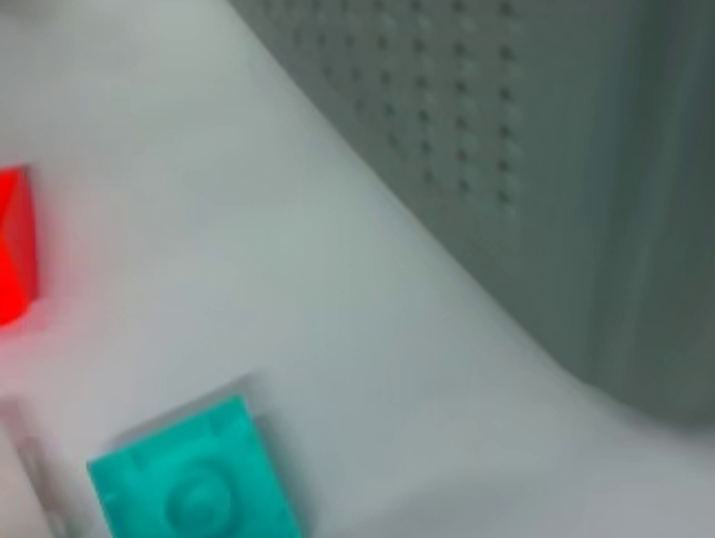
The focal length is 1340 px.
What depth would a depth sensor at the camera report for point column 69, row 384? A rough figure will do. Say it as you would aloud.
Twenty-eight centimetres
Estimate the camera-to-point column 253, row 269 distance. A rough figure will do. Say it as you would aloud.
Twenty-nine centimetres
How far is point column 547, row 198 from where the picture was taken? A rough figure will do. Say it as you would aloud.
Twenty-one centimetres
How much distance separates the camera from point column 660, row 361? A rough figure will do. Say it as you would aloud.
Twenty-three centimetres
